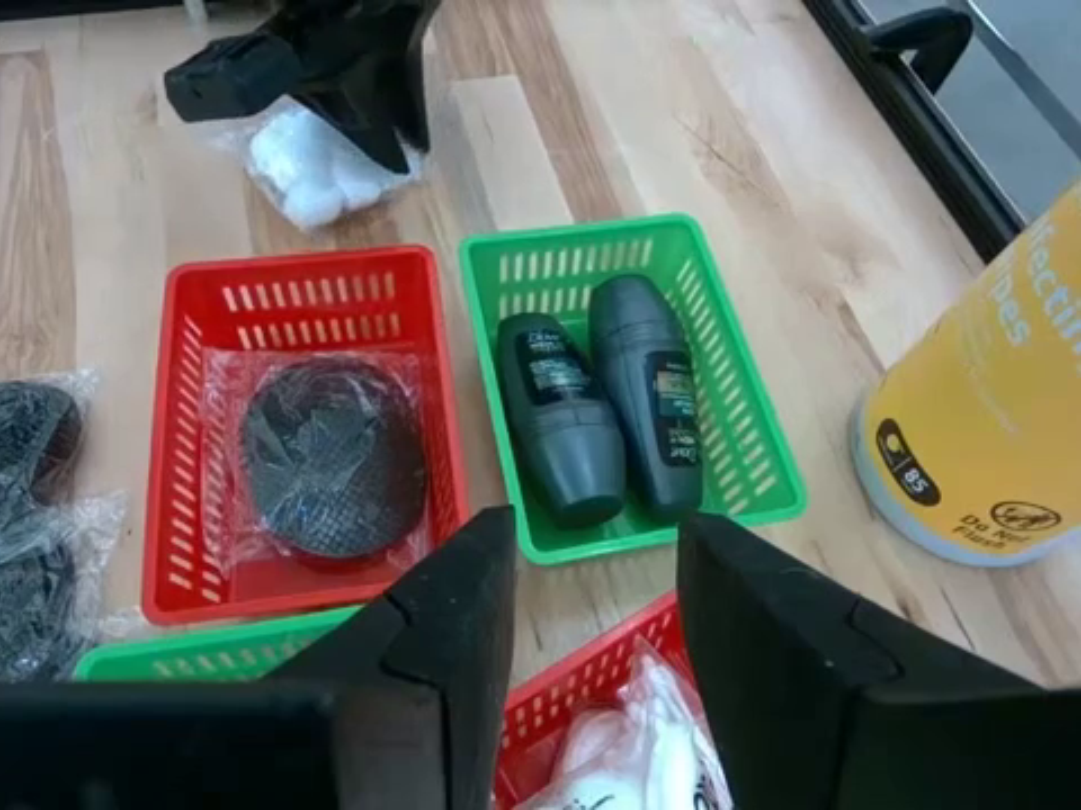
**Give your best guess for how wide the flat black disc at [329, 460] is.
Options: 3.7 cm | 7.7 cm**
7.7 cm

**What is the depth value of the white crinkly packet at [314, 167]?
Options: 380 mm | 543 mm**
380 mm

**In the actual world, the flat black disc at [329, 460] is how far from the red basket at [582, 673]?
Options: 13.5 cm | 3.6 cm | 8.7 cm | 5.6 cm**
13.5 cm

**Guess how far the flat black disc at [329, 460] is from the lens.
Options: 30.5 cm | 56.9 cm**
30.5 cm

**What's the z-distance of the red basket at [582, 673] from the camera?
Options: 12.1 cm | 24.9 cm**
24.9 cm

